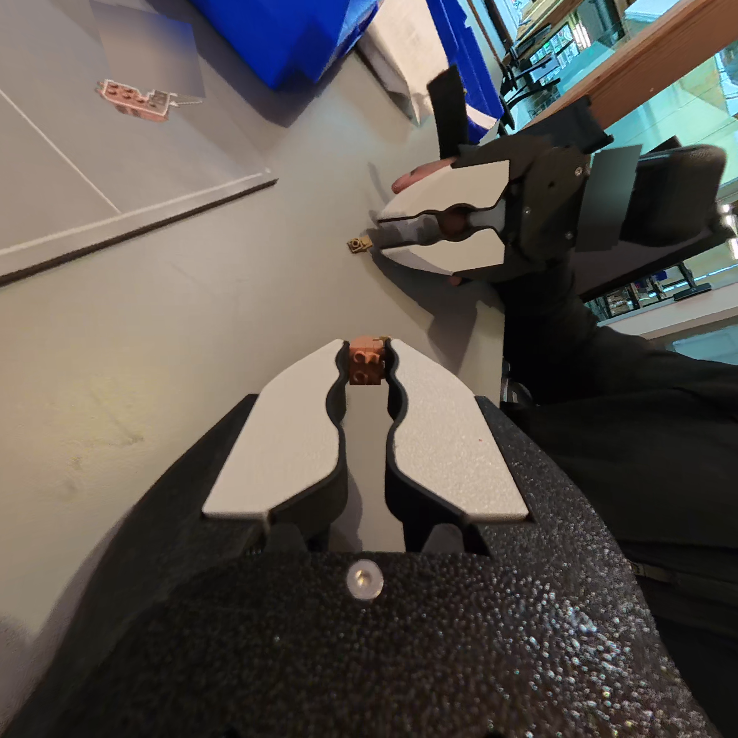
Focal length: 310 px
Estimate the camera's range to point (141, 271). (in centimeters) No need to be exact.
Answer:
About 12cm.
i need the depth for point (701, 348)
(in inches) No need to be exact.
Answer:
About 104in.
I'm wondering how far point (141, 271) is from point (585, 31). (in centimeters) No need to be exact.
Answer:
About 665cm.
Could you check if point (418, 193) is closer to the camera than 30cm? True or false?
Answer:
True.
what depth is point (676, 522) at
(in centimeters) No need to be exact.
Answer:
About 23cm.
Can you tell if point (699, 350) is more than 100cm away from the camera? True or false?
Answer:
True.
